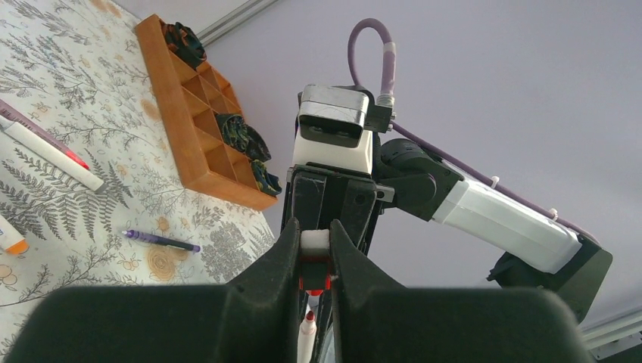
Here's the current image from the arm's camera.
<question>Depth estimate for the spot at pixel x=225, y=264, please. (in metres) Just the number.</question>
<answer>0.495</answer>
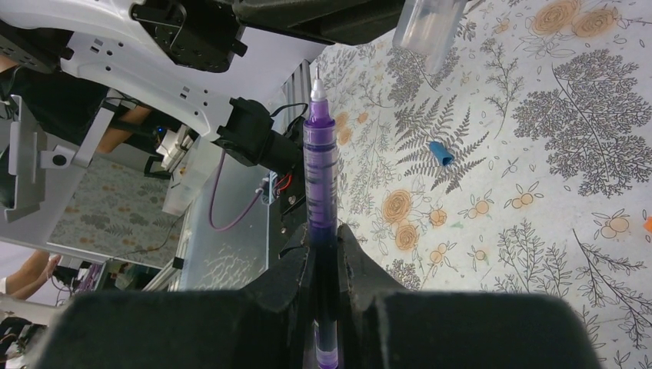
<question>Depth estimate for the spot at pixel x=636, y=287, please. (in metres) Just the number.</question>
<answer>0.197</answer>
